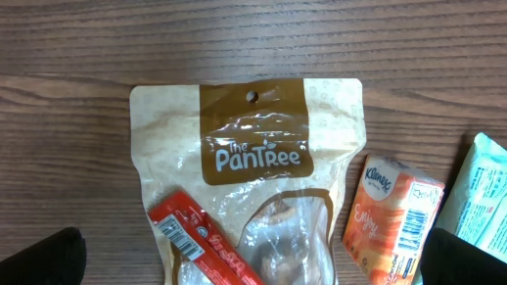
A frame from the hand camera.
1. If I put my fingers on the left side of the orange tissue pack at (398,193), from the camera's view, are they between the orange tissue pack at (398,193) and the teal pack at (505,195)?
no
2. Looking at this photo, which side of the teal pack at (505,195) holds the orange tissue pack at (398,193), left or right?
left
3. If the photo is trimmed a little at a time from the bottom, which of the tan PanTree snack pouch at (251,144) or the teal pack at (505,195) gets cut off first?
the teal pack
